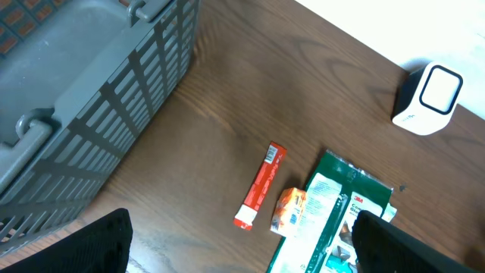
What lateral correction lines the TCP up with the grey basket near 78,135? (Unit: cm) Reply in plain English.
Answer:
The lateral shift required before the jaws line up with the grey basket near 78,135 is 14.1 cm left.
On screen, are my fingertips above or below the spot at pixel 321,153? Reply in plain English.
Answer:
The fingertips appear below the spot at pixel 321,153 in the image.
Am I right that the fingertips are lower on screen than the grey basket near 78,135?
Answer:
Yes.
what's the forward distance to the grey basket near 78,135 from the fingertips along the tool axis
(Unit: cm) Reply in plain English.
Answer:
Only counting the approach direction, the grey basket near 78,135 is forward of the fingertip plane by 11.6 cm.
